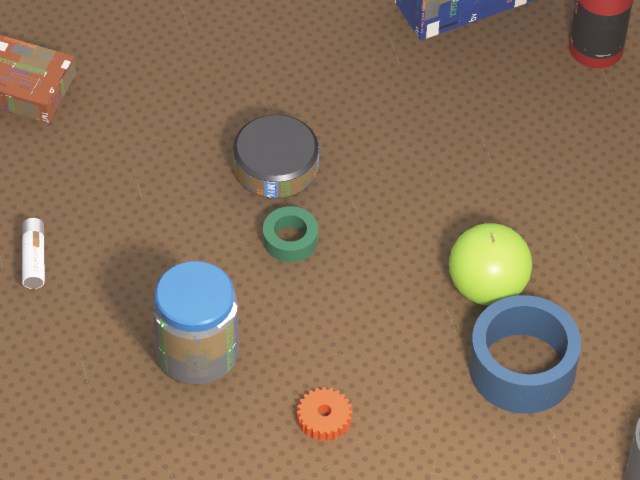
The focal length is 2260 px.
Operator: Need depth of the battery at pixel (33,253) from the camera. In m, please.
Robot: 2.17
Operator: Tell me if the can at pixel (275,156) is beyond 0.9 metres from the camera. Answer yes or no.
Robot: Yes
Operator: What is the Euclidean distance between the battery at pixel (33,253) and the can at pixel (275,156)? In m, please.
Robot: 0.26
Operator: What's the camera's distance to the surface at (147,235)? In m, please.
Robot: 2.21
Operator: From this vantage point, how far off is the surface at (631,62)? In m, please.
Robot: 2.35
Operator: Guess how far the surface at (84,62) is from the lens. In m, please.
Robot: 2.34
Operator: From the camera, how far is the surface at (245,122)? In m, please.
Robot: 2.30
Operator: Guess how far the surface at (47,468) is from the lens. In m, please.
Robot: 2.05
